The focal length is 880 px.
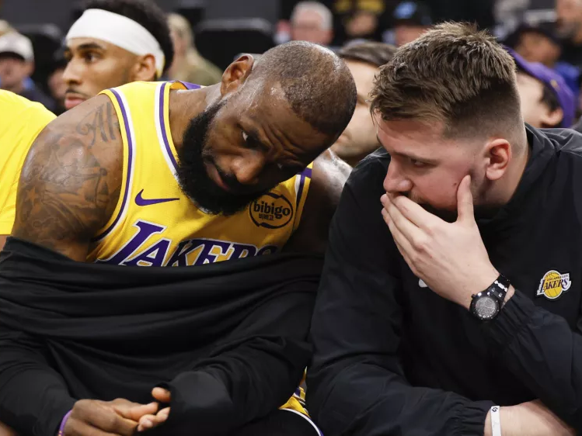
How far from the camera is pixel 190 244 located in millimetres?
2565

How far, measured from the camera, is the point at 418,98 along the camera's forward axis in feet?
7.15

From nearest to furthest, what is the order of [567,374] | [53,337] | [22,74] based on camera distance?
[567,374] → [53,337] → [22,74]

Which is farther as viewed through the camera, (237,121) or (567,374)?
(237,121)

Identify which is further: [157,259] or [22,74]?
[22,74]

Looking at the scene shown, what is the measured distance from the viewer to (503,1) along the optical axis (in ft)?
34.9

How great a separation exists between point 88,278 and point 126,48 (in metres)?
2.05

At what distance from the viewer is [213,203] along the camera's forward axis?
98.7 inches

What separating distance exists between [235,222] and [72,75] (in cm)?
186

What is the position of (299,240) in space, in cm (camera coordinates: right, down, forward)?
(3, 7, 272)

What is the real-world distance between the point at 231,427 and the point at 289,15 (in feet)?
29.0

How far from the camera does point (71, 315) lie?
2447mm

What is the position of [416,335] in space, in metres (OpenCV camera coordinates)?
(0.35, 0.33, 2.45)

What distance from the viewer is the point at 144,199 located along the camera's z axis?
2.46 m

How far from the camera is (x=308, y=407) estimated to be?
2.38 m

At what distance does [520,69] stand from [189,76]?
14.2ft

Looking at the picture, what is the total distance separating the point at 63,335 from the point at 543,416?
50.3 inches

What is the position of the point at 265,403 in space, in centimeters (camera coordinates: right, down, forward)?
(-7, 50, 235)

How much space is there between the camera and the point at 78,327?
2422mm

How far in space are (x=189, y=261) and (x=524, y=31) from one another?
6529mm

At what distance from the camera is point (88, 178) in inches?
93.1

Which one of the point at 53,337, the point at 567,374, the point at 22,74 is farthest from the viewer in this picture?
the point at 22,74
